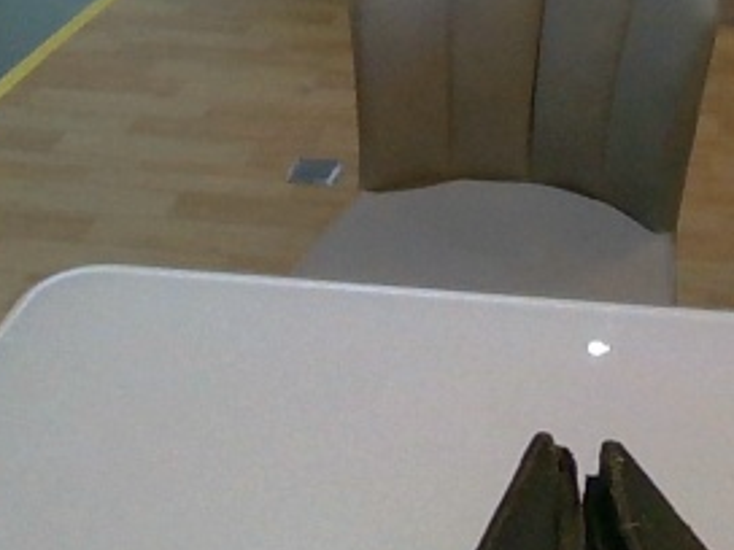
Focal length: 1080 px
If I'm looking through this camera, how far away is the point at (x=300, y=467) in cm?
63.8 cm
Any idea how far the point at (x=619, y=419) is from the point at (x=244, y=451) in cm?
22.9 cm
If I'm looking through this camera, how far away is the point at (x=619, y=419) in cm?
65.9 cm
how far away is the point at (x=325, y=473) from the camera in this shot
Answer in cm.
63.3 cm
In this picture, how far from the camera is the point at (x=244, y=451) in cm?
65.3 cm
